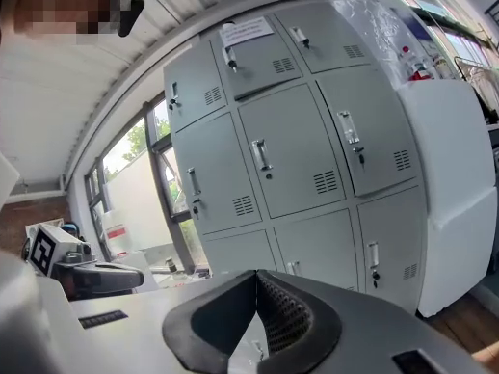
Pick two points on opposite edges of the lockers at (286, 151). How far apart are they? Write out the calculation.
True size ≈ 25.3 cm
Endpoints: (256, 161), (330, 139)
Size in the image = √((330 - 256)² + (161 - 139)²) = 77 px
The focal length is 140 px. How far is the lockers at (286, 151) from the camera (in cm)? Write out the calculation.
Depth = focal length × true size / size in the image = 140 × 25.3 / 77 = 46.0 cm
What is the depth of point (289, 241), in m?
0.491
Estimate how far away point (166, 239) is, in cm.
154.3
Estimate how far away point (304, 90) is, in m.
0.416
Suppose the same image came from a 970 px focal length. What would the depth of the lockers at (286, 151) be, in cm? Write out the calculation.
Depth = focal length × true size / size in the image = 970 × 25.3 / 77 = 318.7 cm
